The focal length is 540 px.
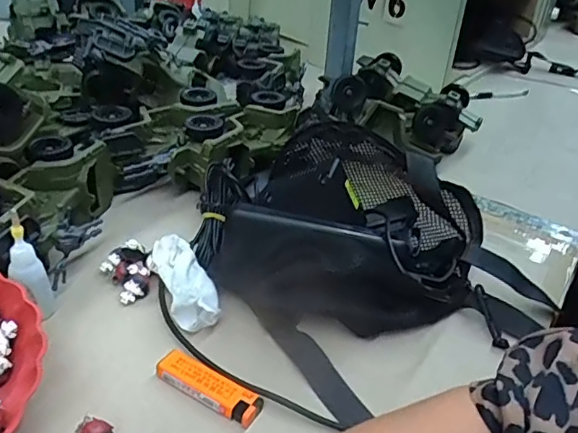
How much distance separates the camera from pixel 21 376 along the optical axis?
388 millimetres

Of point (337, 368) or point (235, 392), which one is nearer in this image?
point (235, 392)

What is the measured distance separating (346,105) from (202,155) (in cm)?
22.9

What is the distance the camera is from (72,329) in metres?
0.440

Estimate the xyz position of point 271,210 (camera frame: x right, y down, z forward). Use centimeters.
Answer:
(-1.5, -0.5, 46.9)

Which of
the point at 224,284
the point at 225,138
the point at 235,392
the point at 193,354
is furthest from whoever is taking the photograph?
the point at 225,138

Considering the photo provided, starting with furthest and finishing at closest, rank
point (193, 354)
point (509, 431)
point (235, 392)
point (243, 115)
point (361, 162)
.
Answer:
point (243, 115)
point (361, 162)
point (193, 354)
point (235, 392)
point (509, 431)

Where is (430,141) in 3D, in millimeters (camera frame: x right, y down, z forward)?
(198, -104, 757)

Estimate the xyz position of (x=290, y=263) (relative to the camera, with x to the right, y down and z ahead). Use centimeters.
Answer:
(0.1, 3.9, 44.4)

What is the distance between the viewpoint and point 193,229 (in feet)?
1.723

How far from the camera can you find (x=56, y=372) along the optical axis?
400 mm

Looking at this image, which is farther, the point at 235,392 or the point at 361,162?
the point at 361,162

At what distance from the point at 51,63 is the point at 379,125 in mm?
465

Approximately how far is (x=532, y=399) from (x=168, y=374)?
0.241 metres

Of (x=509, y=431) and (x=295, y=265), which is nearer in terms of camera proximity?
(x=509, y=431)

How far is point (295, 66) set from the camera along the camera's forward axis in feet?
3.144

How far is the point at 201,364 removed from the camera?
15.83 inches

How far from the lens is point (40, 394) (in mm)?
386

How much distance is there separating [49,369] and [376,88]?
0.600 meters

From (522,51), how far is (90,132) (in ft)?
3.367

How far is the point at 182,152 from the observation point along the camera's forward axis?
61.2cm

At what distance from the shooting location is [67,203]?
534 mm

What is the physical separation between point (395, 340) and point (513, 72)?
3.064ft
